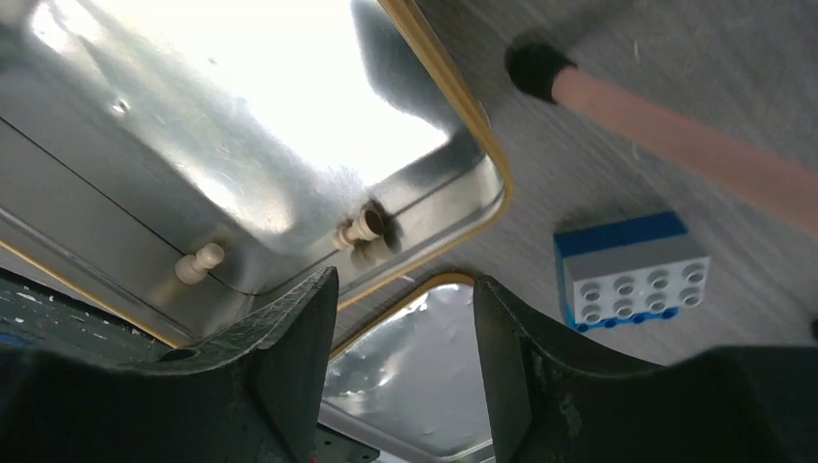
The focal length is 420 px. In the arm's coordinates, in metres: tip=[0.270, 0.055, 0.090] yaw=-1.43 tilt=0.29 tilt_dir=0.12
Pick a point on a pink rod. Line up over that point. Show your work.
Pink rod: at (771, 182)
Going straight down, the gripper lands at: (404, 182)
Error right in the image: about 0.094 m
Error up in the image: about 0.050 m
Image right, in the arm's axes = (cos(yaw), sin(yaw)) = (cos(-1.43), sin(-1.43)) = (0.140, -0.990)
Image up, in the arm's axes = (-sin(yaw), cos(yaw)) = (0.990, 0.140)
Move = error right * image right + error up * image up = 0.094 * (0.140, -0.990) + 0.050 * (0.990, 0.140) = (0.063, -0.086) m
New position = tip + move = (0.270, 0.055) + (0.063, -0.086) = (0.333, -0.031) m
Length of the move = sqrt(0.063^2 + (-0.086)^2) = 0.107 m
Already lined up (within 0.02 m)? 0.107 >= 0.02, so no
